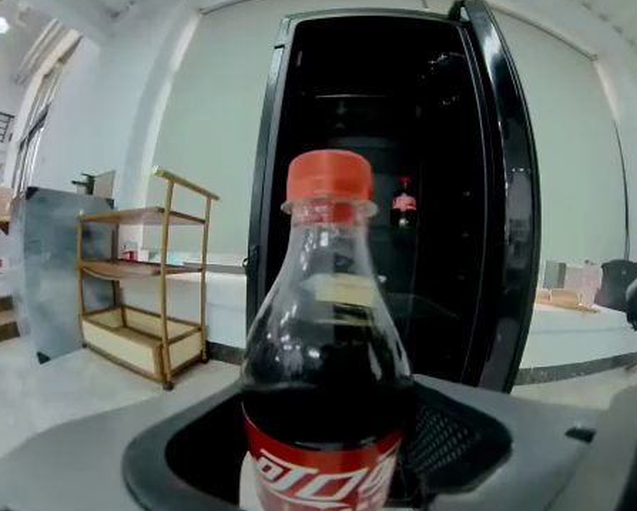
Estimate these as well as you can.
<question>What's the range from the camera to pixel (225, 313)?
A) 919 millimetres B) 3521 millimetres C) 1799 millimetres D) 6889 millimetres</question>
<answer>A</answer>
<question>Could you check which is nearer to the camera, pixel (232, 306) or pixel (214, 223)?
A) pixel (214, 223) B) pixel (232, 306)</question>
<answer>B</answer>
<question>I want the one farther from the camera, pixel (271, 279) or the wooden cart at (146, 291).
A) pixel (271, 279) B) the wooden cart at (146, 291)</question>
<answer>B</answer>
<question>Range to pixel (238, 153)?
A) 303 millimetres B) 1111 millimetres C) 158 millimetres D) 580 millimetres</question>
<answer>B</answer>
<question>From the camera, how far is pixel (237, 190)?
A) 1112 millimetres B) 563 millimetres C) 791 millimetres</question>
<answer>A</answer>
